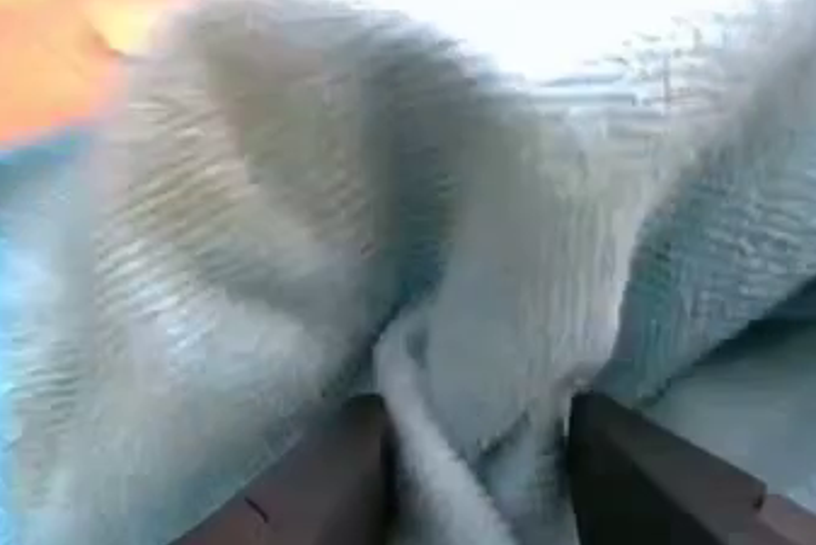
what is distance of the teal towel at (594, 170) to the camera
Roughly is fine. ~4 inches
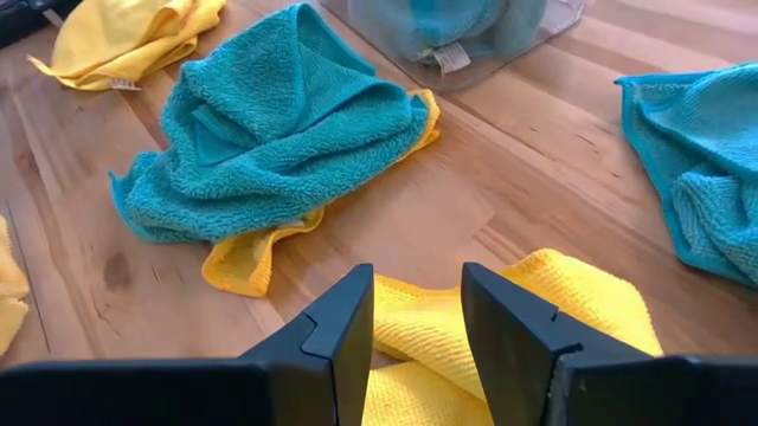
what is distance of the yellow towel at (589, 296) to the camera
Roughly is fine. ~6 inches
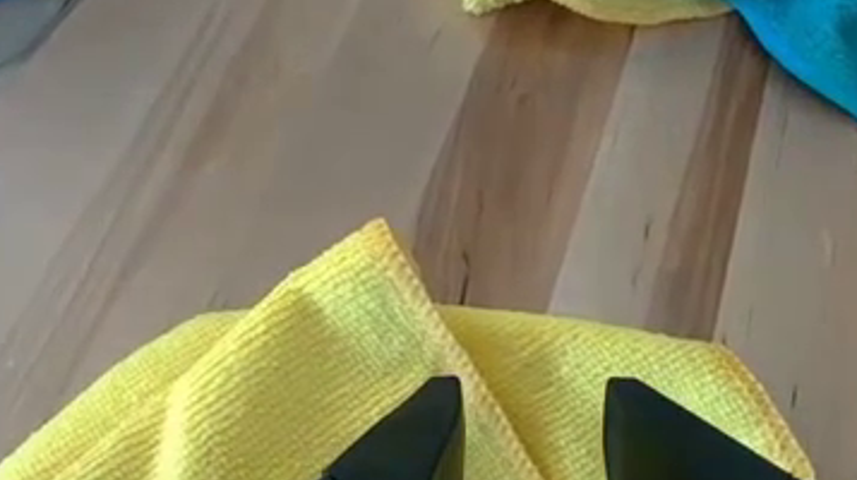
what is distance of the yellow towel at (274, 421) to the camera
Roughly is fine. ~6 inches
